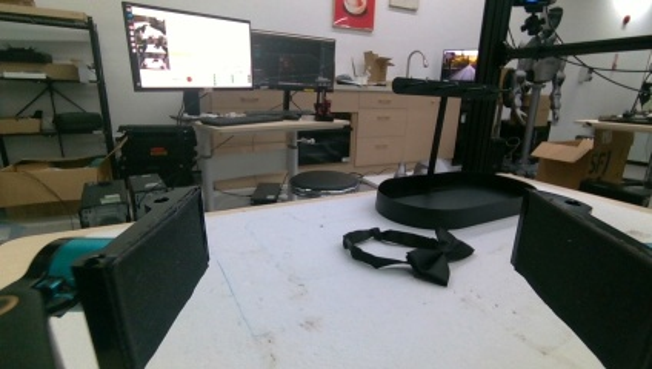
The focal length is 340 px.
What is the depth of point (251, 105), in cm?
256.4
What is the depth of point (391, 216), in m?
0.473
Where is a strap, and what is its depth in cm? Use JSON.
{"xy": [442, 249], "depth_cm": 36.1}
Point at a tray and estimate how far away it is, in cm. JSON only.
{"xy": [451, 200], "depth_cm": 57.4}
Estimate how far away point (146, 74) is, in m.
1.483
